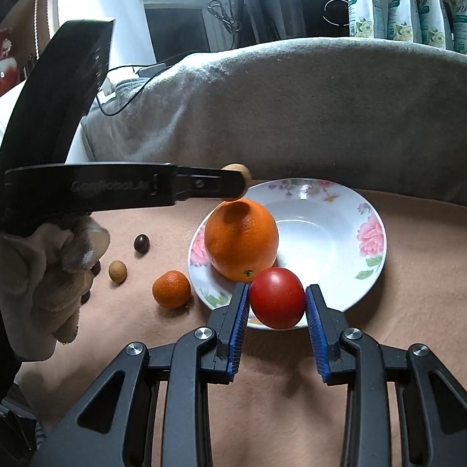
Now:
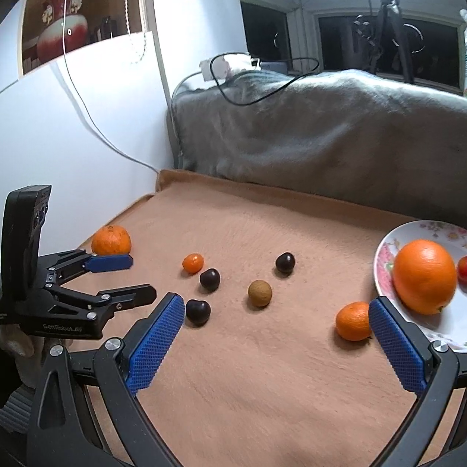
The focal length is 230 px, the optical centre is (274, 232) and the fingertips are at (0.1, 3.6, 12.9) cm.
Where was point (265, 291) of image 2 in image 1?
[117, 269]
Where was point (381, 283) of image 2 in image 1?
[197, 251]
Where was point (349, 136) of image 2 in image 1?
[185, 118]
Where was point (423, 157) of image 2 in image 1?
[254, 114]
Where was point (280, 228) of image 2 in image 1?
[152, 214]
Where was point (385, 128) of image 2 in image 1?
[210, 99]
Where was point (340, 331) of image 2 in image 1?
[157, 299]
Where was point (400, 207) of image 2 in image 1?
[254, 172]
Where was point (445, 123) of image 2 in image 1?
[268, 72]
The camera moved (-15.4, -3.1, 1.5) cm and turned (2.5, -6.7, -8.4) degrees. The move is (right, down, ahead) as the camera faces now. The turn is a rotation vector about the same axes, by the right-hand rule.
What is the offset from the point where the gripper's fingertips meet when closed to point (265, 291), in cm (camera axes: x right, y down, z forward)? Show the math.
Match in image 1: (117, 269)
Lens distortion: too large to triangulate
Depth by eye ≈ 22.6 cm
Right of the camera ≈ -0.9 cm
Down from the camera ≈ 6.0 cm
From the fingertips = (right, down, depth) − fingertips = (-0.9, 6.0, 22.6) − (0.1, 3.6, 12.9) = (-1.0, 2.4, 9.7) cm
Between the fingers? no
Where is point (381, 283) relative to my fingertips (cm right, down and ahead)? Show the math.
Match in image 1: (197, 251)
Lens distortion: too large to triangulate
Depth by eye ≈ 19.8 cm
Right of the camera ≈ 10.2 cm
Down from the camera ≈ 4.9 cm
From the fingertips = (right, down, depth) − fingertips = (10.2, 4.9, 19.8) − (0.1, 3.6, 12.9) = (10.1, 1.3, 6.9) cm
Between the fingers? no
